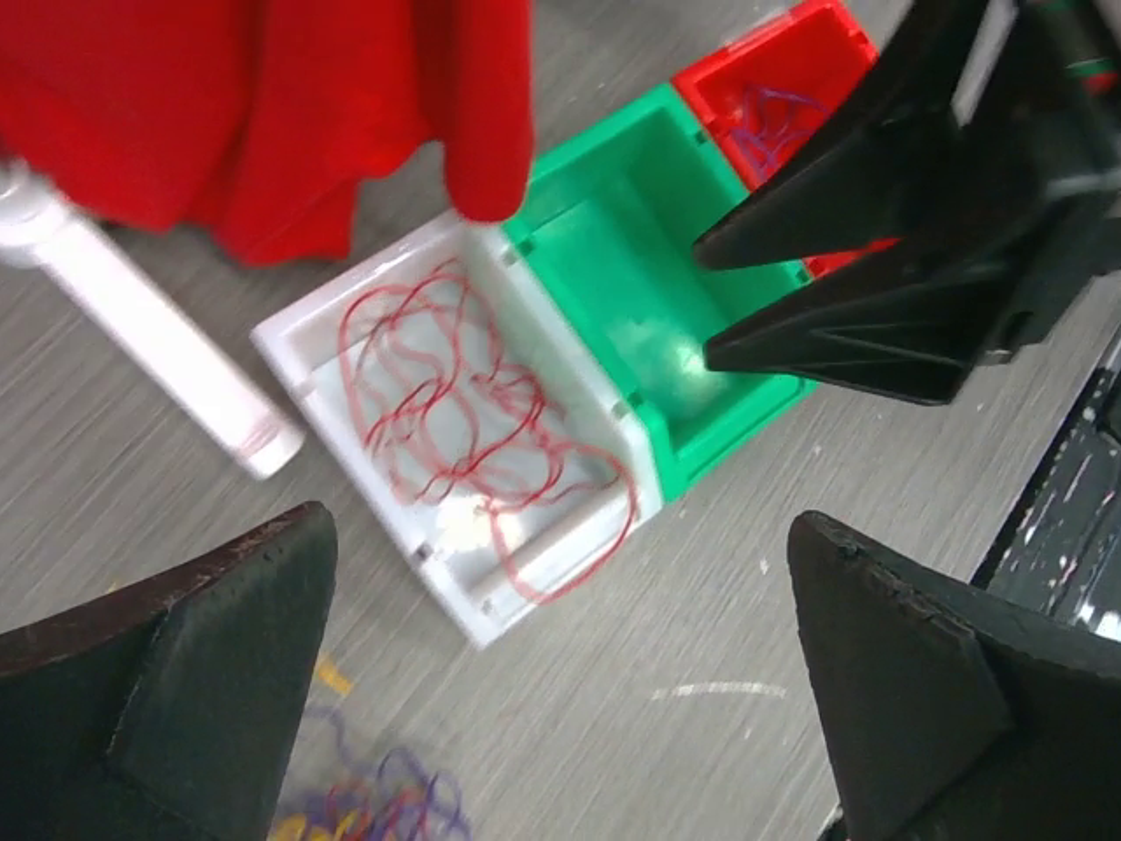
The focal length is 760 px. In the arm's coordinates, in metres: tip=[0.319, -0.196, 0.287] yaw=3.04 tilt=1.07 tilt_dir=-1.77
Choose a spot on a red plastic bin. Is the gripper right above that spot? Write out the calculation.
Red plastic bin: at (764, 88)
Going straight down, the gripper lands at: (476, 552)
Error right in the picture ≈ 0.161 m
Error up in the picture ≈ 0.273 m
Picture right, in the arm's axes = (cos(yaw), sin(yaw)) = (cos(3.04), sin(3.04)) = (-0.995, 0.101)
Picture up, in the arm's axes = (-sin(yaw), cos(yaw)) = (-0.101, -0.995)
Move = error right × picture right + error up × picture up = 0.161 × (-0.995, 0.101) + 0.273 × (-0.101, -0.995) = (-0.188, -0.255) m
New position = tip + move = (0.319, -0.196) + (-0.188, -0.255) = (0.131, -0.451) m
Distance to move = √((-0.188)² + (-0.255)²) = 0.317 m
Lined up (within 0.02 m)? 0.317 ≥ 0.02, so no
